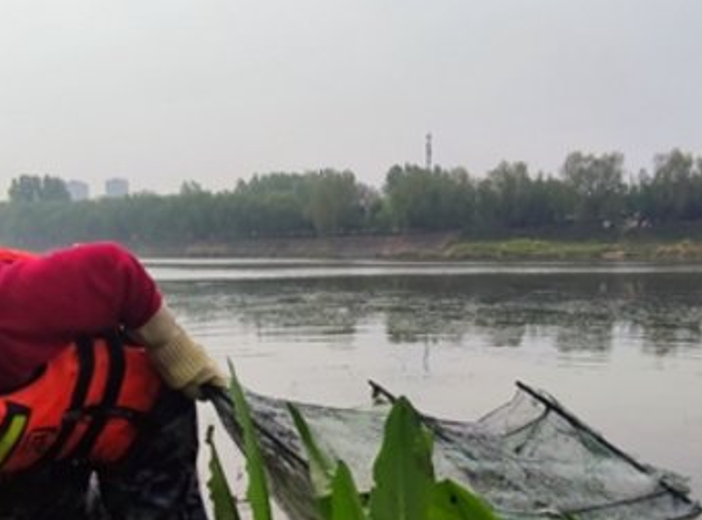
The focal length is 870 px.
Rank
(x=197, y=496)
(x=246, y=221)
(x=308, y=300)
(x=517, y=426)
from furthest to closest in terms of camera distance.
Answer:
(x=246, y=221) → (x=308, y=300) → (x=517, y=426) → (x=197, y=496)

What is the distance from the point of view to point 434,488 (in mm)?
1012

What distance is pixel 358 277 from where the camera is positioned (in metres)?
28.2

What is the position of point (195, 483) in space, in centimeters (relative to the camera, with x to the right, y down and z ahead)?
(-46, 66, 249)

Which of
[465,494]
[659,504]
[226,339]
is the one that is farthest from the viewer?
[226,339]

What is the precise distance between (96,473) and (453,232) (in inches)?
2262

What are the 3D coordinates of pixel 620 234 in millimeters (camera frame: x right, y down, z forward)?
(17232, -1477, 56416)

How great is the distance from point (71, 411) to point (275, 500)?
3.72 feet

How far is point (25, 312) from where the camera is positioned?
1972 millimetres

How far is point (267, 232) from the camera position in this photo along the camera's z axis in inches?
2501

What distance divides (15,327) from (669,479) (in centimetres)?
292

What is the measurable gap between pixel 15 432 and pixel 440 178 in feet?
208

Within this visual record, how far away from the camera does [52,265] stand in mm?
2044

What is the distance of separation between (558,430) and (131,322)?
2.51 m

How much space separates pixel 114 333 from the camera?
2235 mm

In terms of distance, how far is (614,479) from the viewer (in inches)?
146

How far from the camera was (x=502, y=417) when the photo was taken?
14.6ft

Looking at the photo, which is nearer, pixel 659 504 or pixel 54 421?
pixel 54 421

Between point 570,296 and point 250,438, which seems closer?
point 250,438

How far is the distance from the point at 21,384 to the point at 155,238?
210ft

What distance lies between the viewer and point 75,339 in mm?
2113

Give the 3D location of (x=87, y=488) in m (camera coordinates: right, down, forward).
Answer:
(-0.79, 0.69, 2.53)
